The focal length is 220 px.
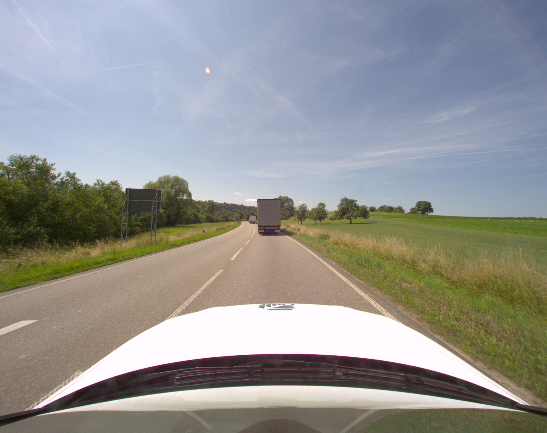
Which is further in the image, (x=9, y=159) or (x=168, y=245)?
(x=9, y=159)

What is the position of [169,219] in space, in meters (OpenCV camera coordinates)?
(-29.46, 0.92, 62.39)

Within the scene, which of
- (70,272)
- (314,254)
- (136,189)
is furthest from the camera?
(136,189)

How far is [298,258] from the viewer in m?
8.97

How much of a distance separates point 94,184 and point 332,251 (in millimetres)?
21867

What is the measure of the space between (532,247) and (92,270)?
24.3 meters

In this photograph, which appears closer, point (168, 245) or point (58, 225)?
point (168, 245)

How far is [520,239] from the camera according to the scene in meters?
18.5

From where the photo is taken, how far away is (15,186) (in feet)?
36.3

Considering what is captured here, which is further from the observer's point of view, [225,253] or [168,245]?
[168,245]

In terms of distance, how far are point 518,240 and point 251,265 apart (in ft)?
73.0

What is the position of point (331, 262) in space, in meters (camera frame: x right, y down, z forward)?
(2.11, 1.64, 7.91)

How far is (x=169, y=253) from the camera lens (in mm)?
11104

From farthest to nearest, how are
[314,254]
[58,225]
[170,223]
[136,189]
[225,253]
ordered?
[170,223] → [58,225] → [136,189] → [225,253] → [314,254]

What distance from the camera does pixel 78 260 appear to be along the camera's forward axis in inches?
317

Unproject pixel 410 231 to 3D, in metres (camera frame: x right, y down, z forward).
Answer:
(18.13, 2.01, 29.05)

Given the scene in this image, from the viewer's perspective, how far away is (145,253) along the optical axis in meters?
10.9

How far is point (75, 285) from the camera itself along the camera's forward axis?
5457mm

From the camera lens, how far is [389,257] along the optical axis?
781cm

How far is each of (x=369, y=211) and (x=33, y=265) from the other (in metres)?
59.1

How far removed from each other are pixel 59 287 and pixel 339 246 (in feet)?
36.8

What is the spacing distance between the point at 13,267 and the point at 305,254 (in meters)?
10.2

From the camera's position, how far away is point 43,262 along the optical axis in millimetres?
7588
